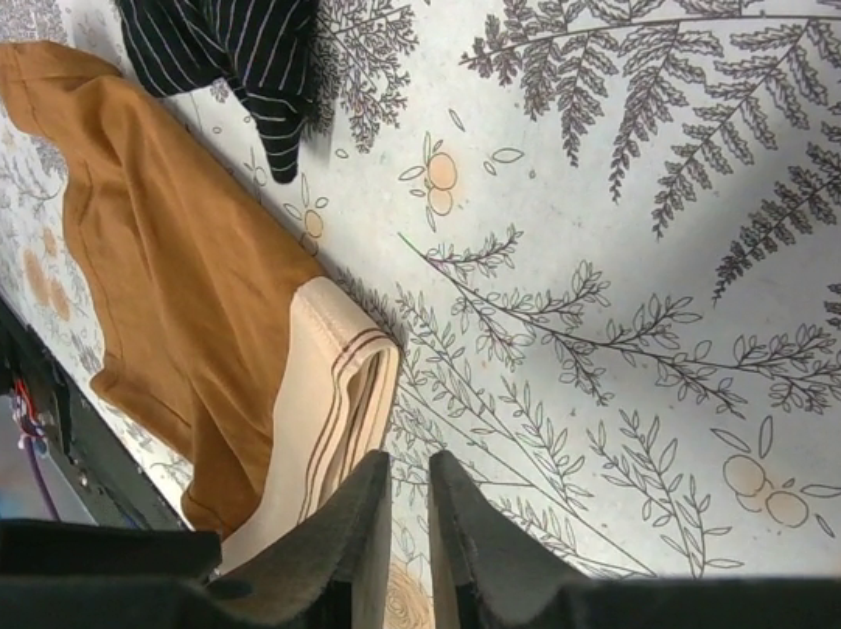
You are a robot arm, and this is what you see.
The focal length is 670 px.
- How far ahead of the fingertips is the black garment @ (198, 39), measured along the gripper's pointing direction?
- 5.0 inches
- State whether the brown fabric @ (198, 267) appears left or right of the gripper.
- Left
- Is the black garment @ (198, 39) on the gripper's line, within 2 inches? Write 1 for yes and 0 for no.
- 0
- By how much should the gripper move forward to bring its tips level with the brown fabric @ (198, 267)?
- 4.9 inches
